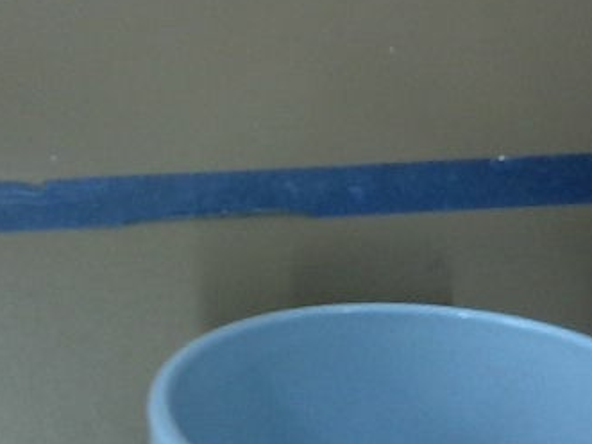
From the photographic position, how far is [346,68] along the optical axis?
160 mm

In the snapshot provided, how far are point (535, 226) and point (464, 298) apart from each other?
20 millimetres

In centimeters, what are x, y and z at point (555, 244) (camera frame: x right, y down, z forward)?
(5.2, 0.4, 16.3)

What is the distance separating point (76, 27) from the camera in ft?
0.52

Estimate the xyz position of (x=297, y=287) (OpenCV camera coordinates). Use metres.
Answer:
(0.000, 0.013, 0.164)

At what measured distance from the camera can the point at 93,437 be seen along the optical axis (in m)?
0.17

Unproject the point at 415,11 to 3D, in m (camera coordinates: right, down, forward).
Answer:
(0.023, -0.041, 0.159)

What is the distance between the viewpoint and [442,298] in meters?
0.17

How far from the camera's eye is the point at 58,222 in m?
0.16

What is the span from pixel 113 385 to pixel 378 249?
0.06m

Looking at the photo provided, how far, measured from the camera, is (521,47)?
16.0 centimetres

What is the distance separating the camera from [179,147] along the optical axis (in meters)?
0.16

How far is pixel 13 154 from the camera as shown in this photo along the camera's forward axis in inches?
6.37

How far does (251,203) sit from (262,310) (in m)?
0.02

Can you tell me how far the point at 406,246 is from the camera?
0.16 metres

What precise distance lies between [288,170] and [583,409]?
0.229 feet

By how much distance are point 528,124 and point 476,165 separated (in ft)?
0.04
